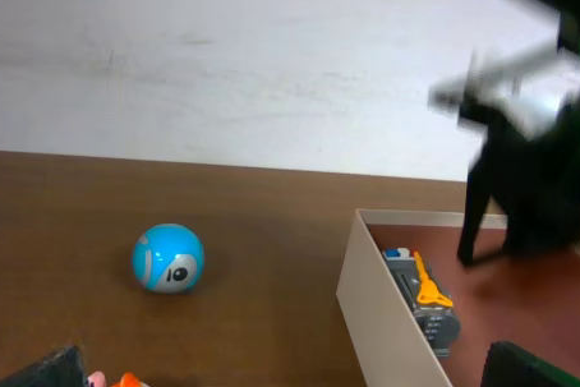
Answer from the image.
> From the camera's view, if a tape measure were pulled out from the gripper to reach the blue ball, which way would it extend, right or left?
Left
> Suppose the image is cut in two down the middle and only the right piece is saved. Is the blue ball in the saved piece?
No
